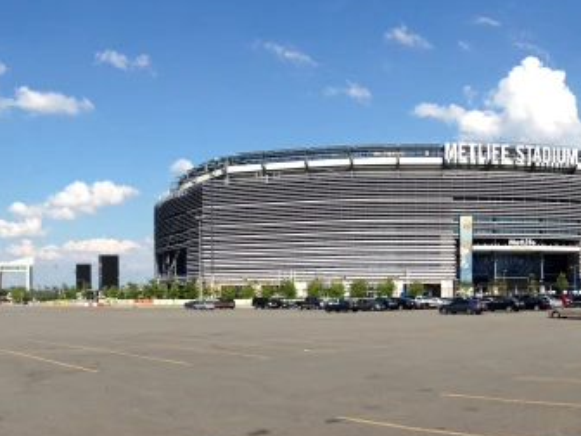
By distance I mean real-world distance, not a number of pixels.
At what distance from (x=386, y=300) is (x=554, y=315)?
3126cm

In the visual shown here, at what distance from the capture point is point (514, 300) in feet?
216

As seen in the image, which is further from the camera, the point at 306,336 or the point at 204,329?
the point at 204,329

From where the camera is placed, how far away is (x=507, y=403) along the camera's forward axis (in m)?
11.7

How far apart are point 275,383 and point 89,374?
4.59 meters

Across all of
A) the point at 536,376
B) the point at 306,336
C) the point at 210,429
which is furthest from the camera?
the point at 306,336

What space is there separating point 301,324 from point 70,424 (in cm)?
3222

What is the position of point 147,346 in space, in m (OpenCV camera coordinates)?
(-4.16, 4.02, 26.45)

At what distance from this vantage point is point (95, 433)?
421 inches

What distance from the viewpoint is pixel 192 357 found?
72.0ft

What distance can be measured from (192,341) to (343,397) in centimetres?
1608

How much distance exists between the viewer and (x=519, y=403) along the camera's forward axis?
11.7m

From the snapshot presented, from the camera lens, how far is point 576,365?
17004 millimetres

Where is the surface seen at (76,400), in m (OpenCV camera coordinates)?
(-3.26, 2.94, 13.90)

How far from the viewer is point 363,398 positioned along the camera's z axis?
1292 centimetres

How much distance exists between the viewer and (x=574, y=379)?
47.4 feet

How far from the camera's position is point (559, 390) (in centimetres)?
1305

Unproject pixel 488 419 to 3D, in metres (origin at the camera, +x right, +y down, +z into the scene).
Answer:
(2.63, 2.69, 10.43)

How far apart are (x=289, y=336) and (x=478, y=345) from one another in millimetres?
8974

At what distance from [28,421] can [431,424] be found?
215 inches

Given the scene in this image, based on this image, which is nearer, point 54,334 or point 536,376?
point 536,376

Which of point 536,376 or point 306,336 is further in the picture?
point 306,336

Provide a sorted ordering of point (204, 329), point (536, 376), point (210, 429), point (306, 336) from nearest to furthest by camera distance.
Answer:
point (210, 429) < point (536, 376) < point (306, 336) < point (204, 329)
